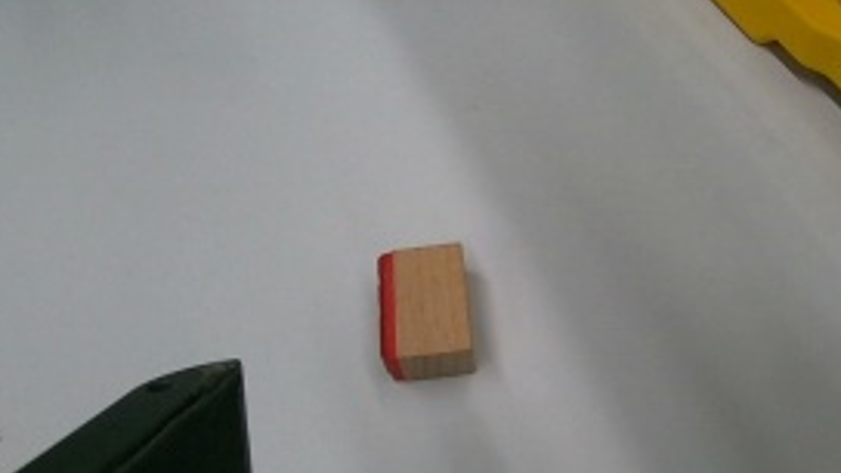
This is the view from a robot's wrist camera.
* **approx. length of the wooden block:** 1.4 in
* **the wooden block width:** 0.9 in
* **the wooden block depth:** 7.5 in
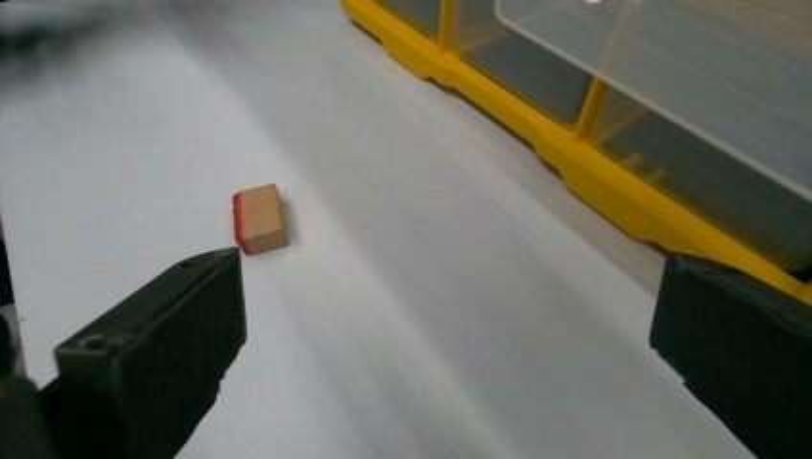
* **the small wooden block width:** 1.0 in
* **the small wooden block depth:** 8.5 in
